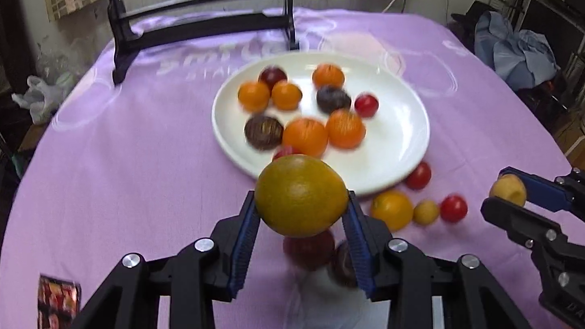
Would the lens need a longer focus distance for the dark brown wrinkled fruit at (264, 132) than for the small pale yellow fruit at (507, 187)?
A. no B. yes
B. yes

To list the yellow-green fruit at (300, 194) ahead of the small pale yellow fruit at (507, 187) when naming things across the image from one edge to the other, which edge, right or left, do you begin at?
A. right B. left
B. left

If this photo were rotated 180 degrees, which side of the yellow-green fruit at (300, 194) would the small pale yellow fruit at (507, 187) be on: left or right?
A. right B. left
B. left

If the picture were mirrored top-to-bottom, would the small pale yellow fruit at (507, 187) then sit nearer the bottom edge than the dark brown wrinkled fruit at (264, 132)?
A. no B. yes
A. no

